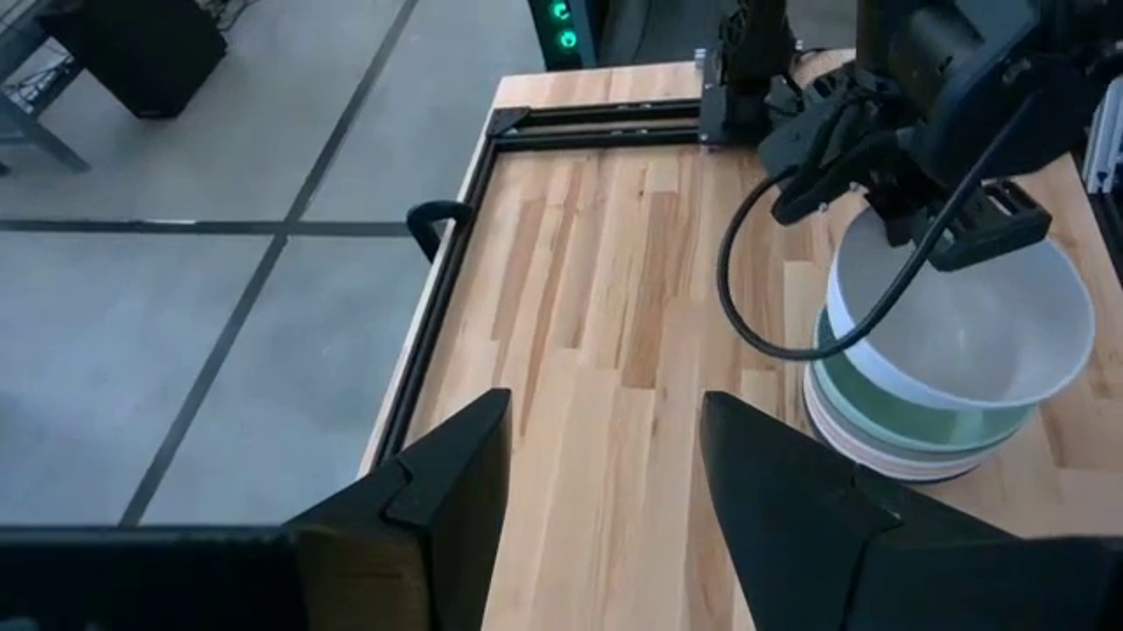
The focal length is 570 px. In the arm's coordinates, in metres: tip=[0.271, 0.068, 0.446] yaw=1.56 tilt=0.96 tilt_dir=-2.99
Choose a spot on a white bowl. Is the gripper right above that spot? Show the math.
White bowl: at (964, 316)
Spot straight below the gripper: below the image
Offset right in the image ~ 0.206 m
Offset up in the image ~ 0.172 m
Image right, in the arm's axes = (cos(yaw), sin(yaw)) = (cos(1.56), sin(1.56)) = (0.011, 1.000)
Image up, in the arm's axes = (-sin(yaw), cos(yaw)) = (-1.000, 0.011)
Move = offset right * image right + offset up * image up = 0.206 * (0.011, 1.000) + 0.172 * (-1.000, 0.011) = (-0.170, 0.208) m
Goal = tip + move = (0.271, 0.068) + (-0.170, 0.208) = (0.101, 0.276) m
Length of the move = sqrt((-0.170)**2 + 0.208**2) = 0.269 m
Lined up (within 0.02 m)? 0.269 >= 0.02, so no
